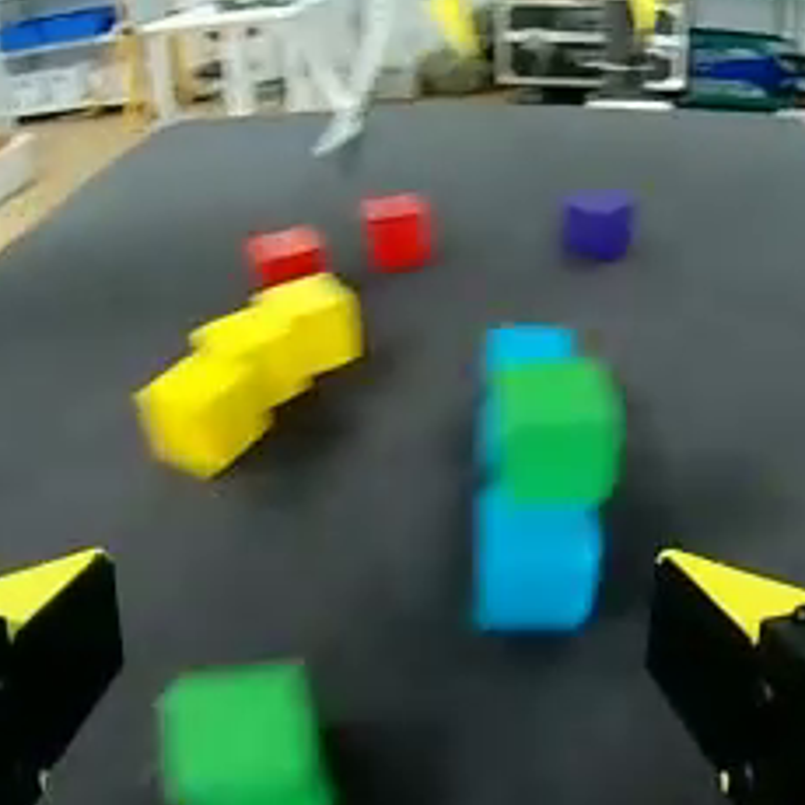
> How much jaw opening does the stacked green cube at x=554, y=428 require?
The stacked green cube at x=554, y=428: about 3 cm.
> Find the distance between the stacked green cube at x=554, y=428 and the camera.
The depth is 18 cm.
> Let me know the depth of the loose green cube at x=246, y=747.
Its depth is about 13 cm.
